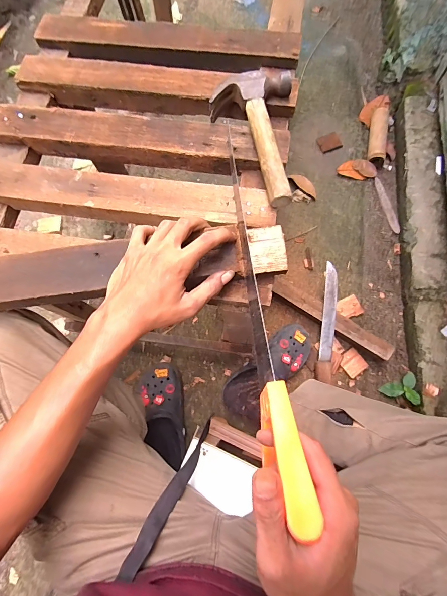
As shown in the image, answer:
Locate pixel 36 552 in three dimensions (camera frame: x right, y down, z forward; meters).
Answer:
(-0.224, 0.305, 0.379)

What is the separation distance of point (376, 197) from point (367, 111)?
1.011ft

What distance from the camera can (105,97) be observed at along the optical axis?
0.52 m

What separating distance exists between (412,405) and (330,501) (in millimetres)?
643

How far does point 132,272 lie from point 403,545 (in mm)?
465

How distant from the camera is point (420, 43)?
945mm

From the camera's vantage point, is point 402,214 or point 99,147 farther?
point 402,214

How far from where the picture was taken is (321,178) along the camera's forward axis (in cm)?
94.4

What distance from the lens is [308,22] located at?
3.743ft

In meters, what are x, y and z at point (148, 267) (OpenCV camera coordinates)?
(-0.077, -0.032, 0.326)

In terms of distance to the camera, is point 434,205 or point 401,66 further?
point 401,66

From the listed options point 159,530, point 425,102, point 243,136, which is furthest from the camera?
point 425,102

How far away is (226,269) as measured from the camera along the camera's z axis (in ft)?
1.17

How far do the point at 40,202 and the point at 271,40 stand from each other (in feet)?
1.48

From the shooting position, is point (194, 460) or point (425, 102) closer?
point (194, 460)

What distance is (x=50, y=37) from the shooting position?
1.799ft

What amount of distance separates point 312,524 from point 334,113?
3.738 ft

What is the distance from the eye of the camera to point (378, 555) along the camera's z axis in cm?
39.0

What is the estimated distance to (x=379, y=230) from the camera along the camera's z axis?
89.7 centimetres

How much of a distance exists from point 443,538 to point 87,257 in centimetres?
54.9

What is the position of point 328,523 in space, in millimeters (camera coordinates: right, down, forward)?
(68, 147, 205)

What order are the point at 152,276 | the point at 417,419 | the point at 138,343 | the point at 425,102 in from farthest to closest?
the point at 425,102 > the point at 138,343 > the point at 417,419 > the point at 152,276

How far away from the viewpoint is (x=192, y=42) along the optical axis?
52.9 cm
